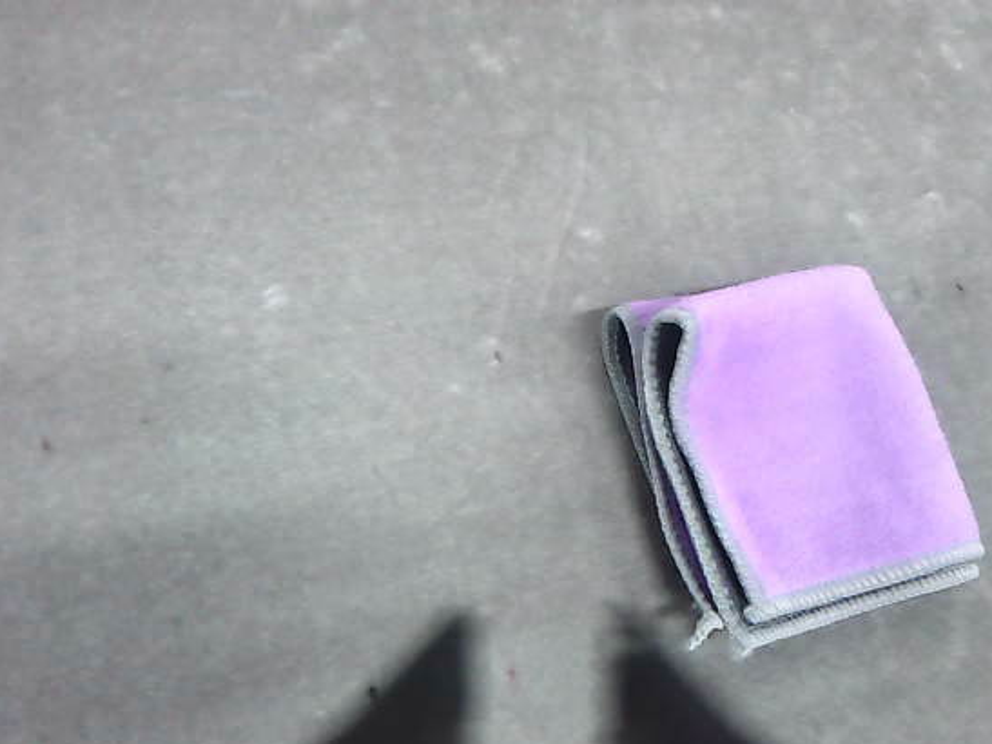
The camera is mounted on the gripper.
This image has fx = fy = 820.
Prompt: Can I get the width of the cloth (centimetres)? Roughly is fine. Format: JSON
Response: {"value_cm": 11}

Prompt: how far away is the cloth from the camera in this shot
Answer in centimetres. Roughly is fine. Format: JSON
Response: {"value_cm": 29}

